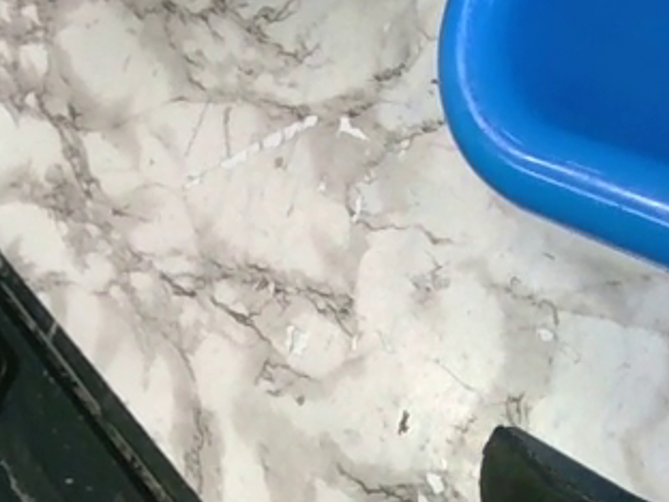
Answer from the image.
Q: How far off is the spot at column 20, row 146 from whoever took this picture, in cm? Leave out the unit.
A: 58.3
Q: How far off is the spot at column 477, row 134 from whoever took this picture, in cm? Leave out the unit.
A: 20.9
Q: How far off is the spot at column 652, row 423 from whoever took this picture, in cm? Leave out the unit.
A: 29.7
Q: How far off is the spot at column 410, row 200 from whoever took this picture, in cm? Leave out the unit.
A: 37.7
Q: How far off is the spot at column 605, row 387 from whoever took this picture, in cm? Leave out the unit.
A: 31.0
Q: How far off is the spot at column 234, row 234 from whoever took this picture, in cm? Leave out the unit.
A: 43.8
